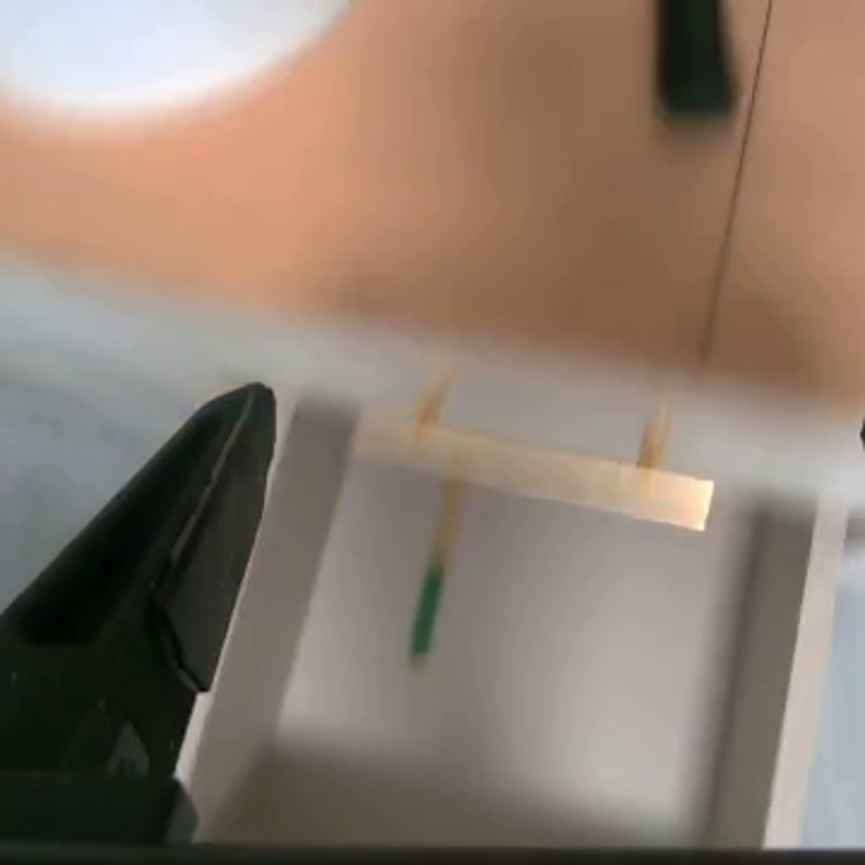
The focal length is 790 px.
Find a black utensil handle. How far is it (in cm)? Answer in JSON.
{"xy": [695, 80], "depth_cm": 17.9}
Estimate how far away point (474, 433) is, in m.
0.295
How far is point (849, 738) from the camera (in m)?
0.823
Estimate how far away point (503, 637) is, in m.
0.539
